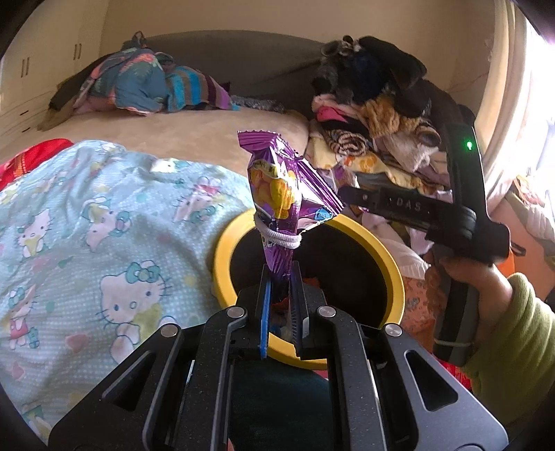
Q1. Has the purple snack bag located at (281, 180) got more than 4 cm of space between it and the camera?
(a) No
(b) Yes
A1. b

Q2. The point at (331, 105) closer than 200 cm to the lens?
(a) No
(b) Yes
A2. b

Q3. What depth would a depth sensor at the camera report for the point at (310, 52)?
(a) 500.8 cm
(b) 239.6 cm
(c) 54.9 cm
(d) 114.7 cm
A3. d

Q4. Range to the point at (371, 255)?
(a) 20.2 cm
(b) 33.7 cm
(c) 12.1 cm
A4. b

